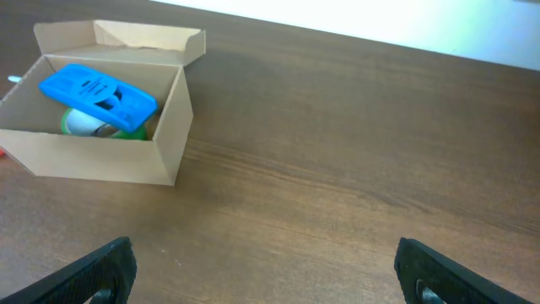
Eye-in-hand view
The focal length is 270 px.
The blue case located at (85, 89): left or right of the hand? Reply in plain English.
Easy: left.

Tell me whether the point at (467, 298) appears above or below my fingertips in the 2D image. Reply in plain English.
The point at (467, 298) appears below the fingertips in the 2D image.

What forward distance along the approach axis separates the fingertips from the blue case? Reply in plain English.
10.3 inches in the pointing direction.

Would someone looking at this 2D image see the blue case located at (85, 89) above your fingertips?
Yes.

